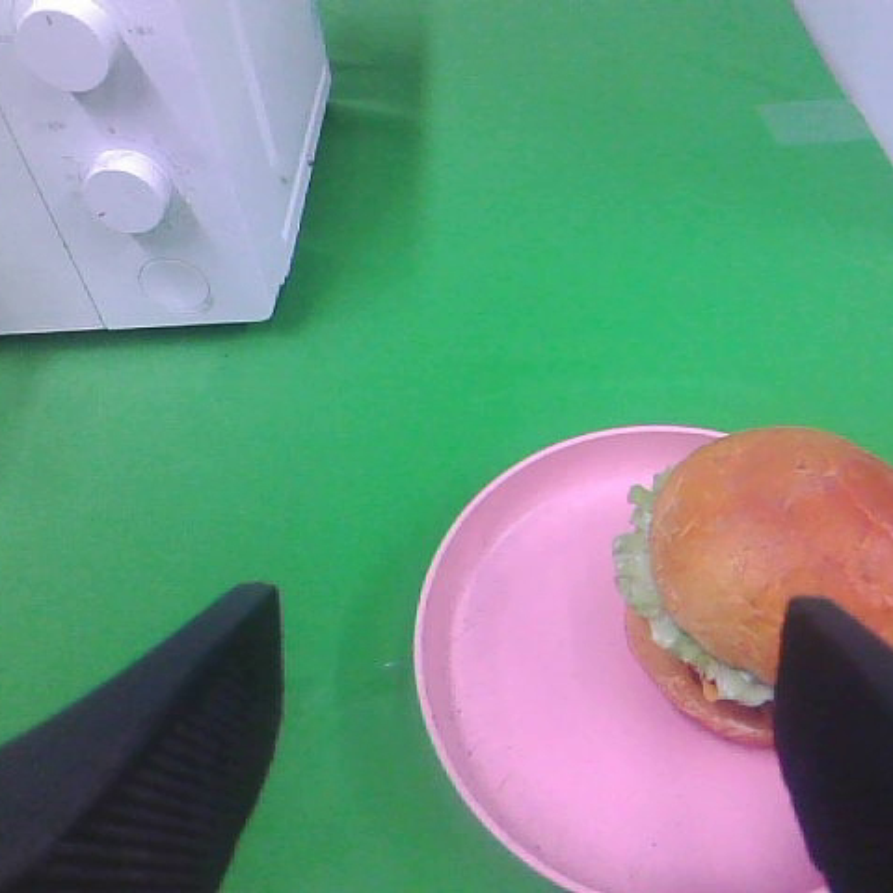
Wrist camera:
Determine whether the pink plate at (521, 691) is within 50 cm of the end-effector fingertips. yes
